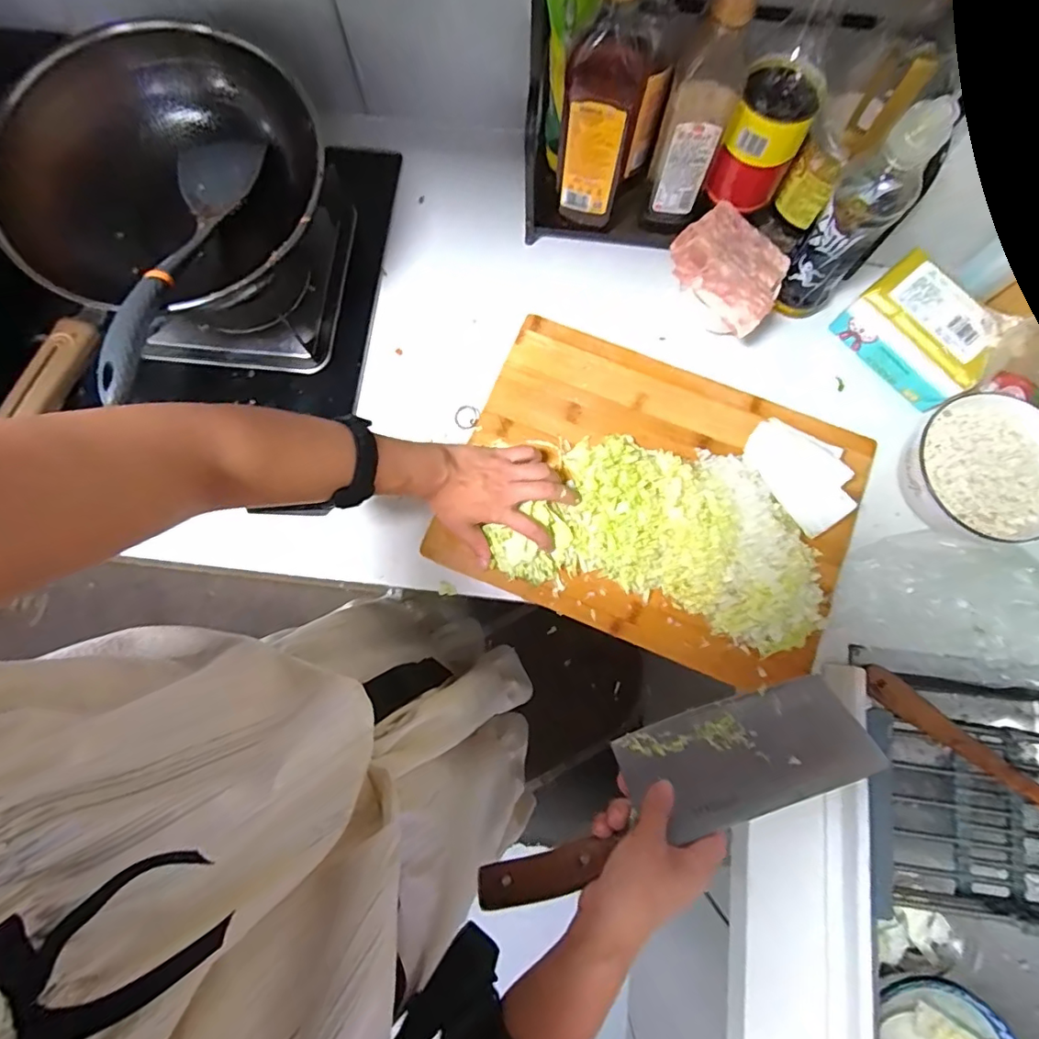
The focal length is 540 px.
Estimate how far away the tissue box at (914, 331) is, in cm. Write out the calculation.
Edges: (869, 287), (976, 383)
Real size: about 15.8 cm
Size in the image = sqrt((976 - 869)^2 + (383 - 287)^2) = 144 px
Depth = focal length * real size / size in the image = 540 * 15.8 / 144 = 59.2 cm
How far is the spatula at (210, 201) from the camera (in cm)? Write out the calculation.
Edges: (255, 140), (99, 401)
Real size: about 29.2 cm
Size in the image = sqrt((255 - 99)^2 + (401 - 140)^2) = 304 px
Depth = focal length * real size / size in the image = 540 * 29.2 / 304 = 51.9 cm
